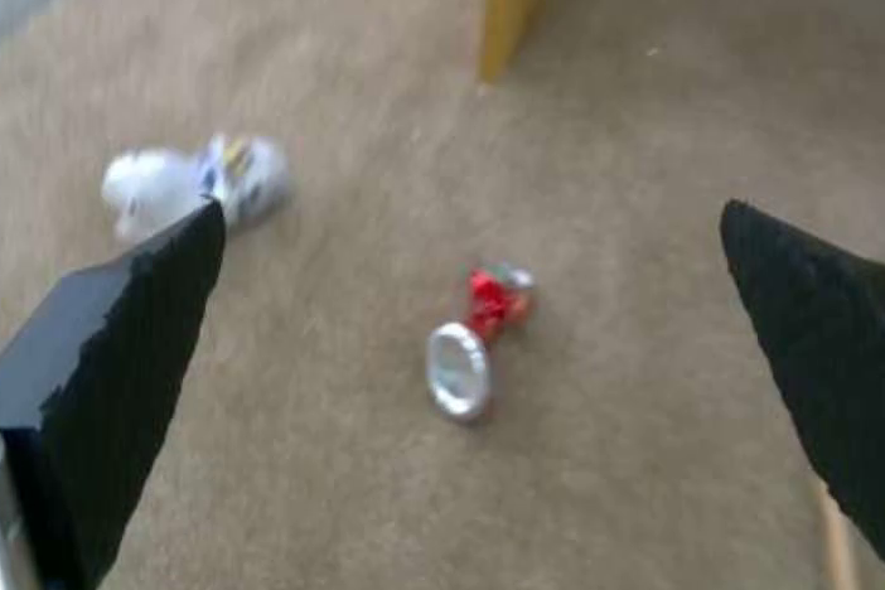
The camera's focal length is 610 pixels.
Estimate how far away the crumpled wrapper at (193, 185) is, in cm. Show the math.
True size ~ 15.3 cm
Edges: (103, 199), (289, 172)
Size in the image = sqrt((289 - 103)**2 + (199 - 172)**2) = 188 px
Depth = focal length * true size / size in the image = 610 * 15.3 / 188 = 49.6 cm
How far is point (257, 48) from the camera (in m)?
0.72
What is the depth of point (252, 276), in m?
0.51
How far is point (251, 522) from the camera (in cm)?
39.1
